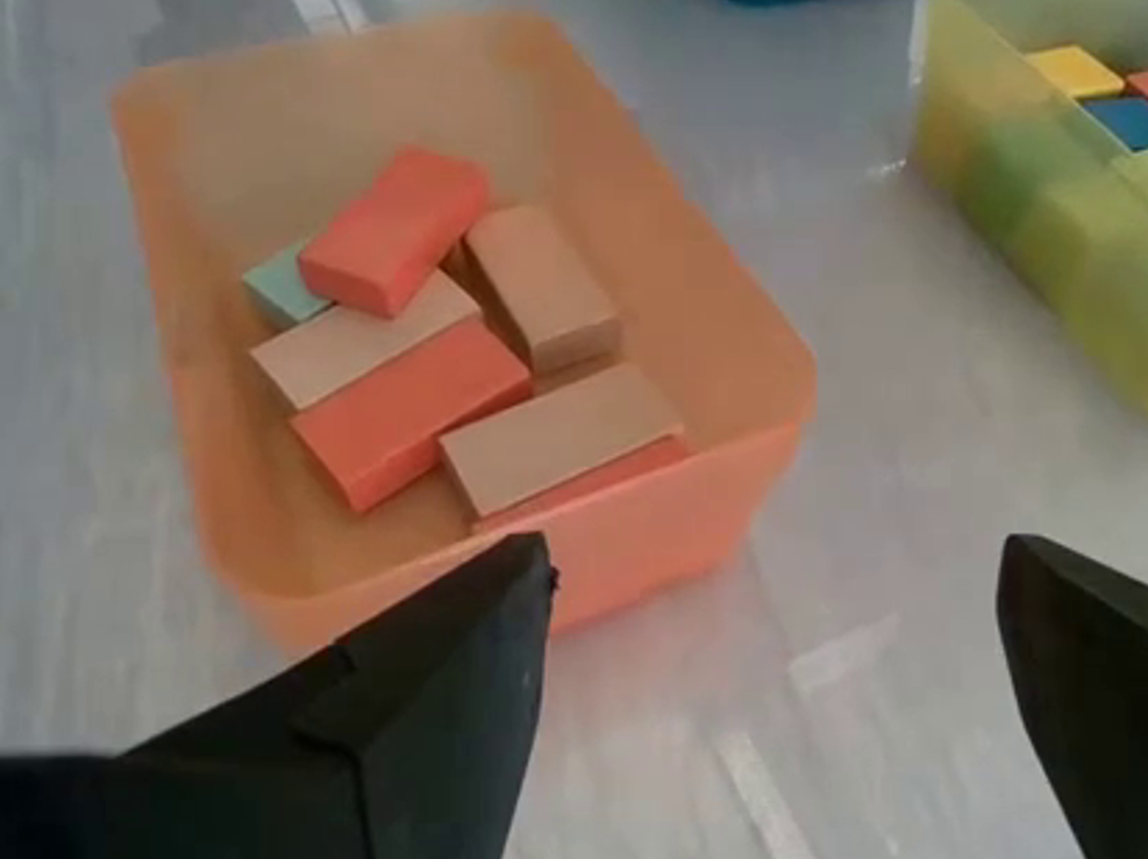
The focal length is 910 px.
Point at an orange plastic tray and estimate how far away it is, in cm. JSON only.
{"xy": [259, 132], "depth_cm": 26.8}
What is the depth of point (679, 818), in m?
0.201
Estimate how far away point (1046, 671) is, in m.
0.094
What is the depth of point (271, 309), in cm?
26.5
